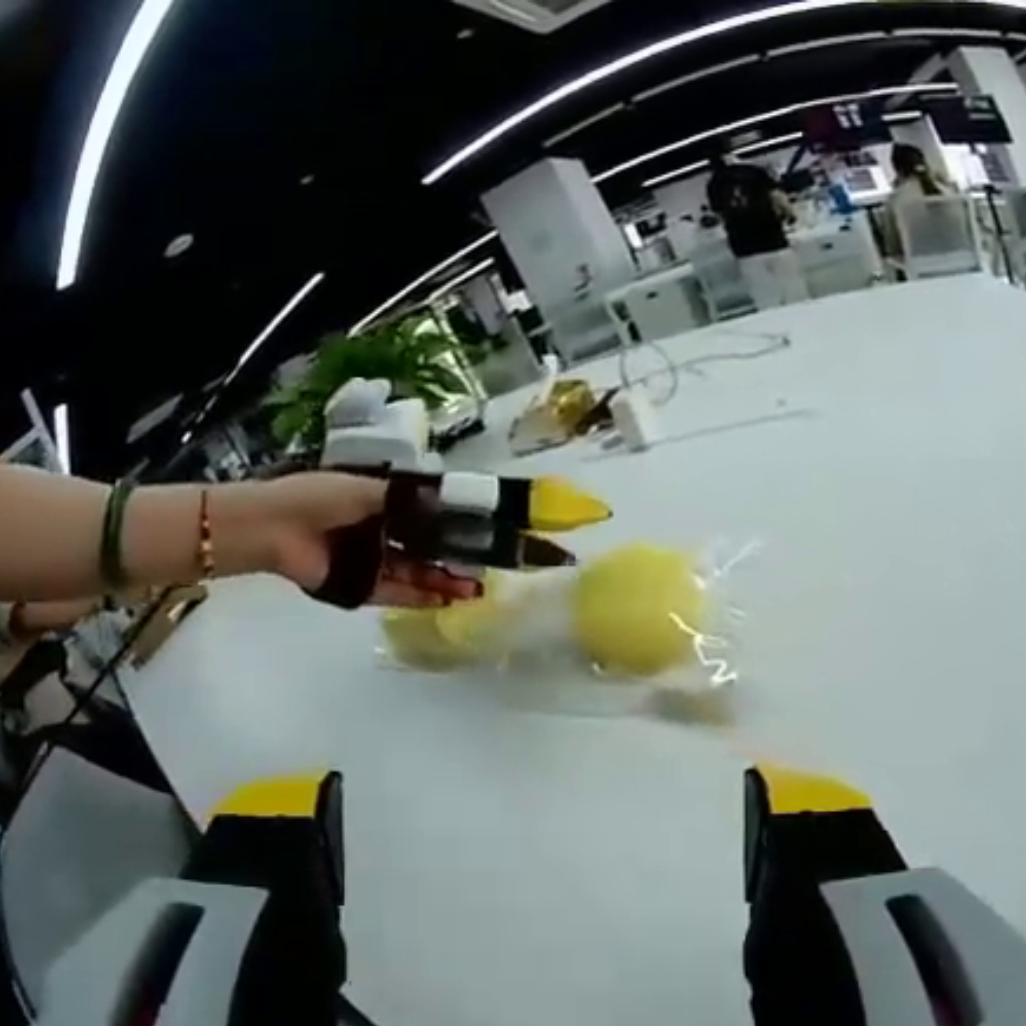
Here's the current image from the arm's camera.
If you start at the potted plant at (409, 354) and move toward the round yellow silicone block at (640, 600) in the picture, do you go down or up?
Down
Do you think the round yellow silicone block at (640, 600) is narrow enough for the gripper fingers if they open to 10 centimeters?
Yes
As the image shows it, is the round yellow silicone block at (640, 600) left or right of the potted plant at (409, 354)?
Right
When the round yellow silicone block at (640, 600) is the comparison point, does the potted plant at (409, 354) sit farther from the camera or closer to it?
Farther
